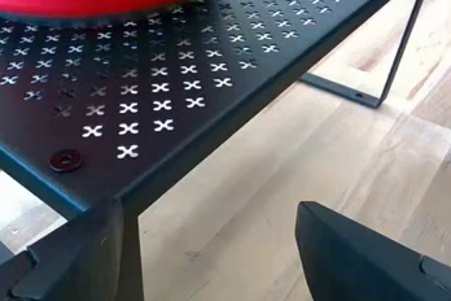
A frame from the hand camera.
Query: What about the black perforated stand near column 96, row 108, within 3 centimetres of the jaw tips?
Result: nope
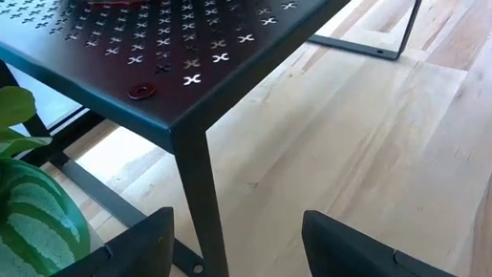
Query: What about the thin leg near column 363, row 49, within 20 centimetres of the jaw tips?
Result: nope
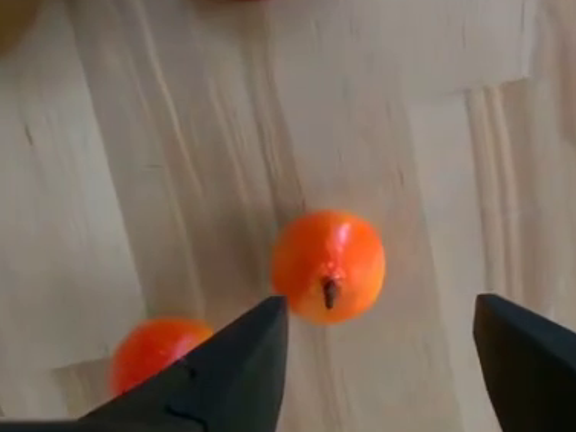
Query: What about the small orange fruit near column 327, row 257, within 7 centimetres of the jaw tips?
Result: yep
